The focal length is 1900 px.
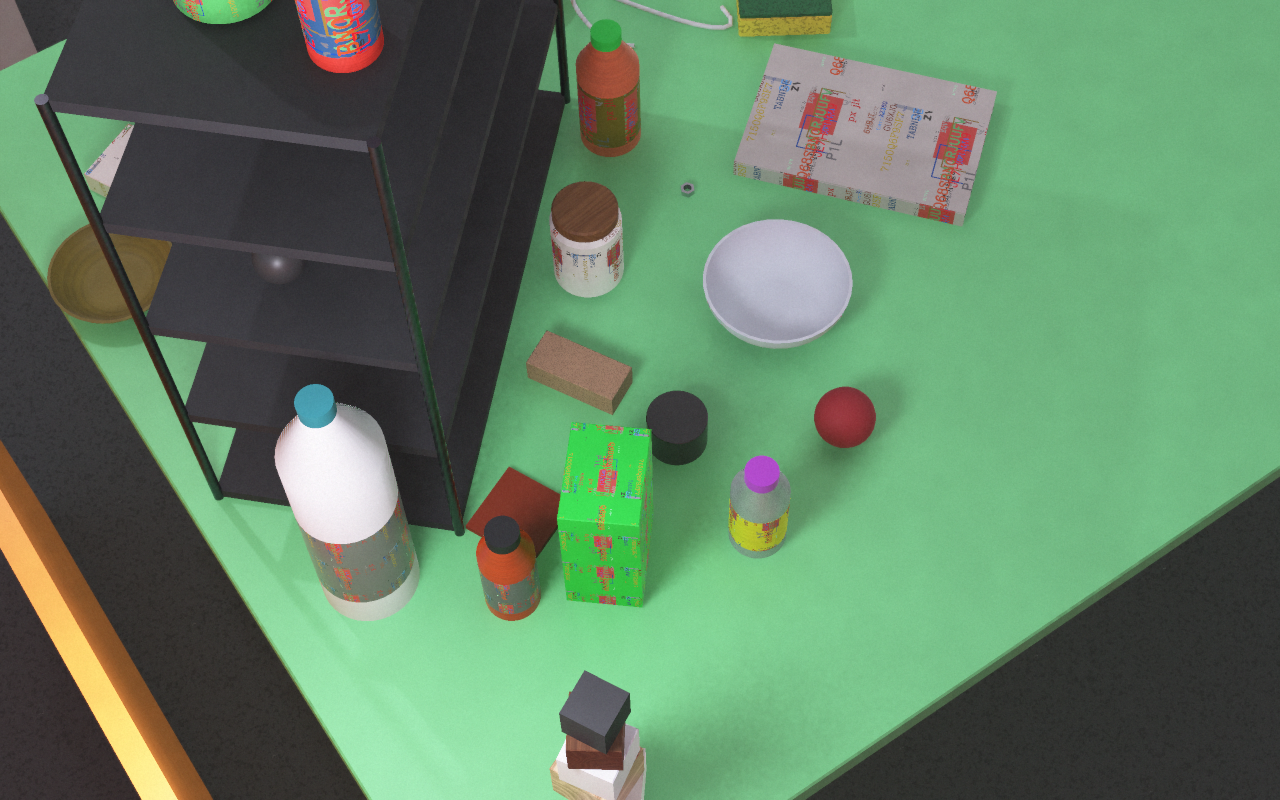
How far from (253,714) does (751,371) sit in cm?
104.0

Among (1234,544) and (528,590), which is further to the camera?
(1234,544)

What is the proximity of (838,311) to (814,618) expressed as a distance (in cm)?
30.9

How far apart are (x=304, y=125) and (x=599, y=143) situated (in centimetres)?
70.7

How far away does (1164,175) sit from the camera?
192.1cm

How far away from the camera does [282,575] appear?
1.712 metres

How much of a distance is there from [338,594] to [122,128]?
2.033 ft

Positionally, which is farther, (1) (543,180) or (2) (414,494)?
(1) (543,180)

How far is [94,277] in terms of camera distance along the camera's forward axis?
1.875 metres

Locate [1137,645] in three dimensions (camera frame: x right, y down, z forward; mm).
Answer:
(666, 329, 2551)

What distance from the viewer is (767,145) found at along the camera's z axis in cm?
192.3

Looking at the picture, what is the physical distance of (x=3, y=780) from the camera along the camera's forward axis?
2482mm

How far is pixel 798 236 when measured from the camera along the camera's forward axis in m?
1.853

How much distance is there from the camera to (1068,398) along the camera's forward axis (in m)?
1.792

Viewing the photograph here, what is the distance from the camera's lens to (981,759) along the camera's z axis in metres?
2.474

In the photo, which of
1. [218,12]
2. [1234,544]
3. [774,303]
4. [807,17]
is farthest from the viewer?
[1234,544]

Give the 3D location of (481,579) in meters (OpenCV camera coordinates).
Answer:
(-0.137, 0.155, 1.646)
